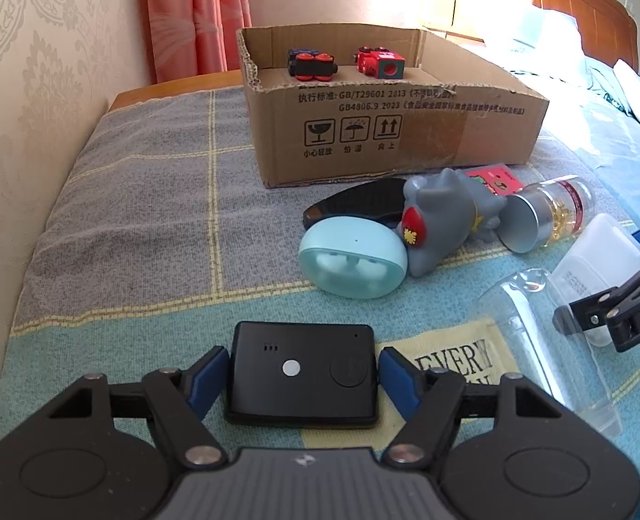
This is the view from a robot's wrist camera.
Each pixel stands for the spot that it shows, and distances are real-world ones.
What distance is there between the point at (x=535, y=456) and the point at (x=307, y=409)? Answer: 9.7 centimeters
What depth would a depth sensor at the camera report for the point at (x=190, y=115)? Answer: 31.3 centimeters
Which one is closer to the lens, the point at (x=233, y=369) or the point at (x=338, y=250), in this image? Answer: The point at (x=233, y=369)
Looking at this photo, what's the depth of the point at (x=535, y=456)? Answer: 5.1 centimeters
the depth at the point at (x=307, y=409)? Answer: 13.2 centimeters
